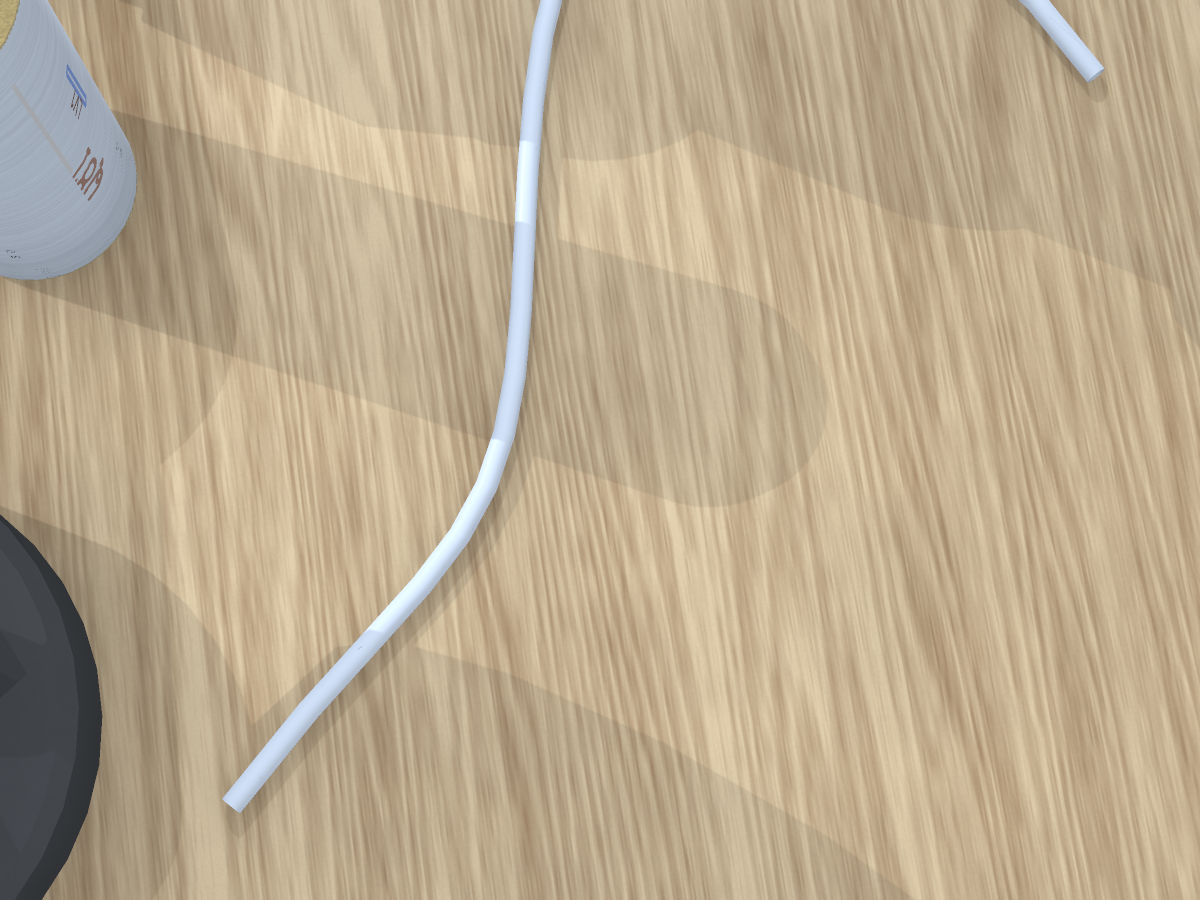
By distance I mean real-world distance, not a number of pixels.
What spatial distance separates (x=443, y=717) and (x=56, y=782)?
9.7cm

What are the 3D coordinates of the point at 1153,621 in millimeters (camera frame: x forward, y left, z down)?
(558, -142, 44)

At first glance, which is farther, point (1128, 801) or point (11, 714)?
point (1128, 801)

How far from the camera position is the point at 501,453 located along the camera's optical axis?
1.833 feet

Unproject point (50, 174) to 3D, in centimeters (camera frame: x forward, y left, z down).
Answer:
(50.9, 12.9, -6.5)

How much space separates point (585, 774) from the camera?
21.57 inches

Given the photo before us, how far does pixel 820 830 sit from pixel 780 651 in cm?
4.6

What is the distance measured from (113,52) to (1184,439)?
0.995 ft

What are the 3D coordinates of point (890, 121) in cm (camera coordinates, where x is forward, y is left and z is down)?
(58.5, -7.8, -8.9)

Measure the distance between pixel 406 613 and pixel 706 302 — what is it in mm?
114

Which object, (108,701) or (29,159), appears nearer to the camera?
(29,159)

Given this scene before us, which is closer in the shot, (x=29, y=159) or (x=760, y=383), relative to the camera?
(x=29, y=159)

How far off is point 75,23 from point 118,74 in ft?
0.06

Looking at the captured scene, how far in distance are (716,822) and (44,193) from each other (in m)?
0.23

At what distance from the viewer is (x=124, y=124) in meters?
0.58

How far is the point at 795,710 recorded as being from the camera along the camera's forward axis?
1.811 ft

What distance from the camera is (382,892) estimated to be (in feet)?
1.78

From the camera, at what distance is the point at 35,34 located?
464 millimetres

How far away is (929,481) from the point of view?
0.56 m

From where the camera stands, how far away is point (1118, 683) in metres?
0.56

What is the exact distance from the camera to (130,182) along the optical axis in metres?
0.56
